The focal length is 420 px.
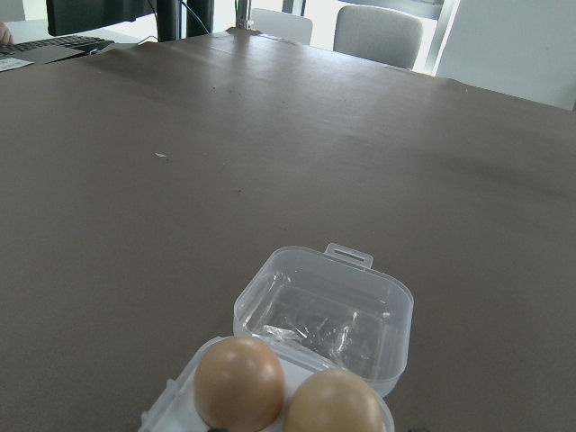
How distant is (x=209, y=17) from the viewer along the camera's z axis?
3.541 ft

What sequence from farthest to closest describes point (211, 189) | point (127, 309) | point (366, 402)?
point (211, 189)
point (127, 309)
point (366, 402)

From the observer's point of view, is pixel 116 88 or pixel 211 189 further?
pixel 116 88

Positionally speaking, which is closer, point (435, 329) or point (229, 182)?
point (435, 329)

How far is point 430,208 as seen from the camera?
45.2 centimetres

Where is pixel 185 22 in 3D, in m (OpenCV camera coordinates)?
(-0.260, -0.495, 1.058)

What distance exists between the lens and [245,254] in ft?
1.114

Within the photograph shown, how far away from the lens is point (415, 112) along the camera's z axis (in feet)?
2.455

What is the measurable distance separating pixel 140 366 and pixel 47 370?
49 millimetres

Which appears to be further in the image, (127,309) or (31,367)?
(127,309)

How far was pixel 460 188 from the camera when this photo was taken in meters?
0.507

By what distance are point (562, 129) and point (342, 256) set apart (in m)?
0.717

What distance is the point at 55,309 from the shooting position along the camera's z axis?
0.869 feet

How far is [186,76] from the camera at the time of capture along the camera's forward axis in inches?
28.34

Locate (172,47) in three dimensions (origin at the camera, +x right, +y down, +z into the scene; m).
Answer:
(-0.244, -0.360, 0.879)

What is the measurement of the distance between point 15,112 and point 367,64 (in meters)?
0.781

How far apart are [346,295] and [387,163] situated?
0.916ft

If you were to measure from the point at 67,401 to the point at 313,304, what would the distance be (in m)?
0.158

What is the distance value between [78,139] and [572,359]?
50.4 cm

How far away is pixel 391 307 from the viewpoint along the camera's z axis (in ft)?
0.953

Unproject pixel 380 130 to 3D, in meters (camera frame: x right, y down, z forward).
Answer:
(0.139, -0.133, 0.634)

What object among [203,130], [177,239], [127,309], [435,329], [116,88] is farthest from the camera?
[116,88]

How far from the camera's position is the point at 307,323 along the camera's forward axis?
279 mm
